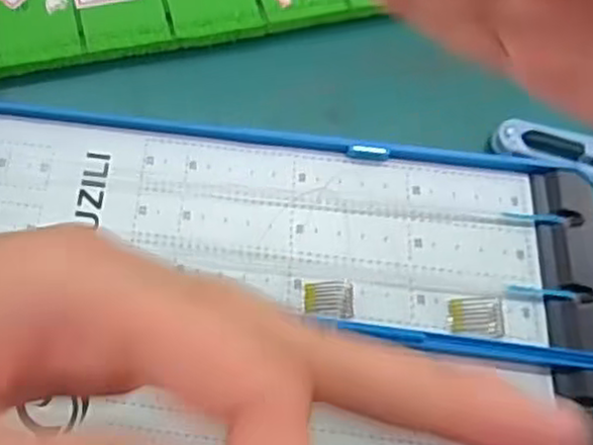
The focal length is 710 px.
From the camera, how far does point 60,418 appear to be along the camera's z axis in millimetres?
113

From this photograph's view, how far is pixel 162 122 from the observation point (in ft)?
1.106

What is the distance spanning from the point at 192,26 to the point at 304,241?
0.402 feet

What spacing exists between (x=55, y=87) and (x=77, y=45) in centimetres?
2.5

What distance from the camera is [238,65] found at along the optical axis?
0.363 meters

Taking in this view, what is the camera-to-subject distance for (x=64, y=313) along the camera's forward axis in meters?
0.116

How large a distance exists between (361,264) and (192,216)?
0.250 feet

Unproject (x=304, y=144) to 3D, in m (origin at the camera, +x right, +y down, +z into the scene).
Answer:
(0.002, -0.038, 0.344)

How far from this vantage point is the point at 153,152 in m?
0.329

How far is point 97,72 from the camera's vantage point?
34.2cm

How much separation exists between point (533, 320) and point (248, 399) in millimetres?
240

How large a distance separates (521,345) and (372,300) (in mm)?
61

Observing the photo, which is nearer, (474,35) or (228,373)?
(228,373)

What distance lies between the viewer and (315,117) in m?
0.365

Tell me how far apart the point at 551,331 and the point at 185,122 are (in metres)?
0.180

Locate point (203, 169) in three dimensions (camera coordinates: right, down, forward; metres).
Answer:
(-0.044, -0.025, 0.331)

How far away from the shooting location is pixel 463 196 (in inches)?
13.80

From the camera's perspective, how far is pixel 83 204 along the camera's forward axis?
1.027 feet

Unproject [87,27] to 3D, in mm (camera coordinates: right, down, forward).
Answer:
(-105, -98, 342)
